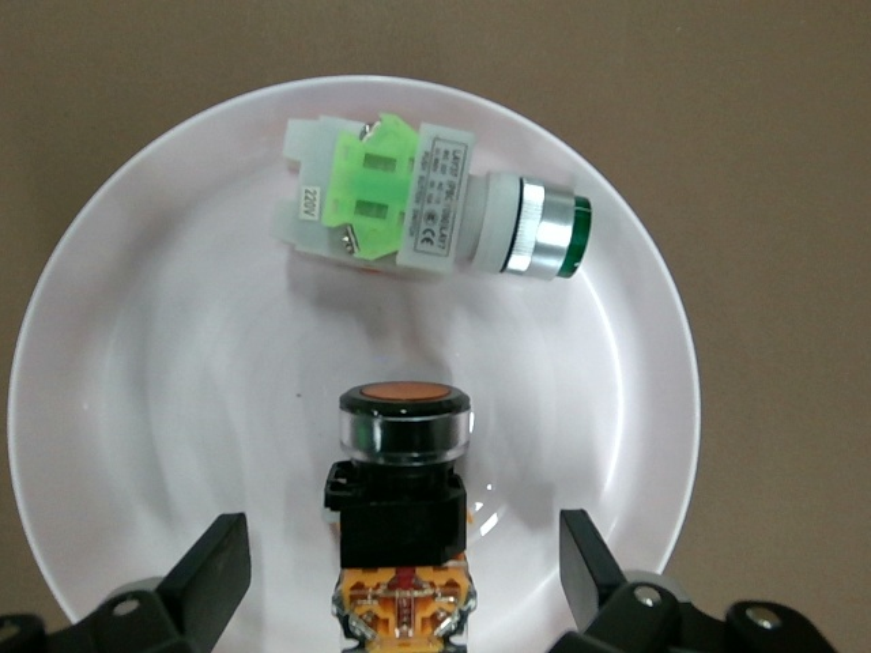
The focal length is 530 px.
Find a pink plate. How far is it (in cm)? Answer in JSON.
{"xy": [151, 410], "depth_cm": 15.2}
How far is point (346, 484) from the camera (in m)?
0.134
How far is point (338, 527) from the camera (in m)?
0.143
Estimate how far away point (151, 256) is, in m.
0.149
